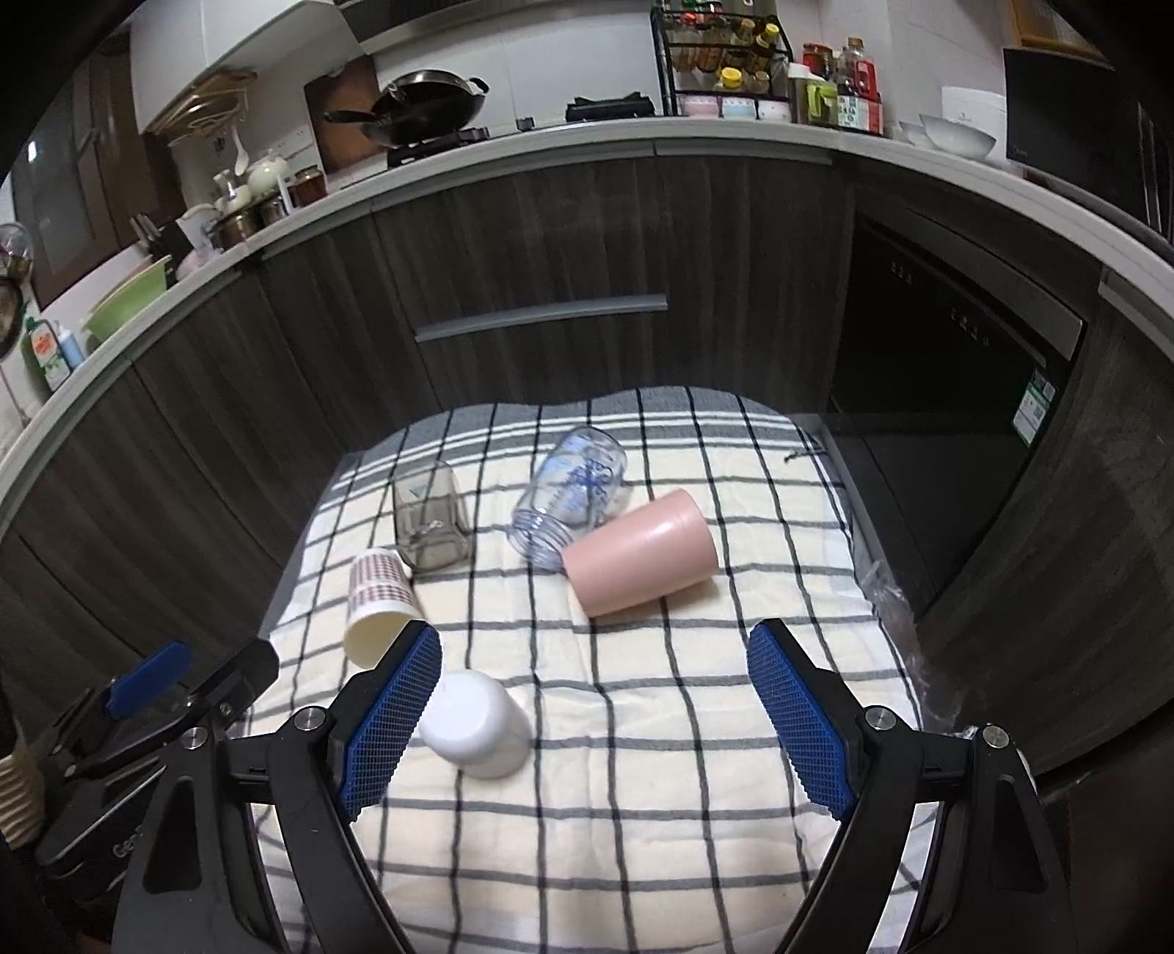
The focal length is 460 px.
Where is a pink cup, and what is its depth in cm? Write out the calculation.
Position in the image: (658, 548)
Edges: (574, 590), (707, 527)
Apparent size = √((707 - 574)² + (590 - 527)²) = 147 px
Physical size ≈ 10.6 cm
Distance from the camera = focal length · physical size / apparent size = 460 · 10.6 / 147 = 33.2 cm
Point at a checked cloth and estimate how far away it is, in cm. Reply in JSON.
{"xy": [658, 820], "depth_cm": 24.2}
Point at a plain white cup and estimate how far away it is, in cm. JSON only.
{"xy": [470, 723], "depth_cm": 24.5}
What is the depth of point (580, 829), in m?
0.244
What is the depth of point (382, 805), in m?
0.258
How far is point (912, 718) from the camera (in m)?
0.250
